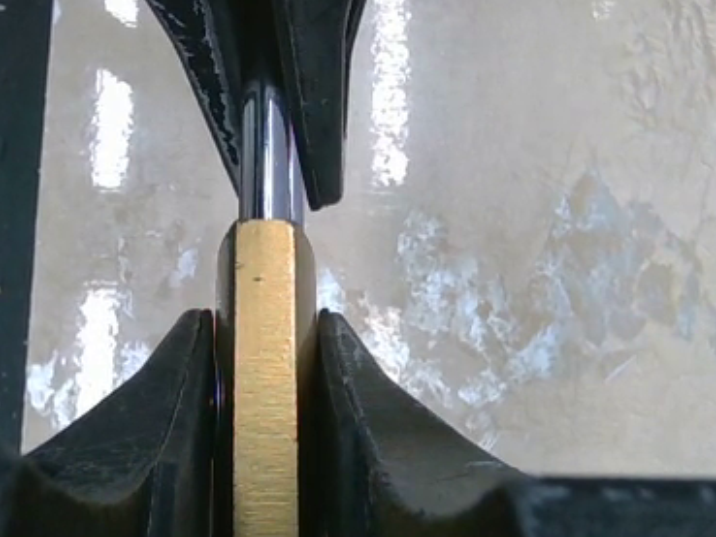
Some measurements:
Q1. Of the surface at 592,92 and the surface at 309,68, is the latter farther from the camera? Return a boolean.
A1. false

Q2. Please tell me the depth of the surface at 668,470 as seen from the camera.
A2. about 14.6 inches

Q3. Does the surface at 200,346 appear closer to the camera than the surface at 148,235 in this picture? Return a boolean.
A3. true

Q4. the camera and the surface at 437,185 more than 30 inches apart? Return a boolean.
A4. false

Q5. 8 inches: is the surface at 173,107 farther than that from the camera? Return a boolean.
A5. true

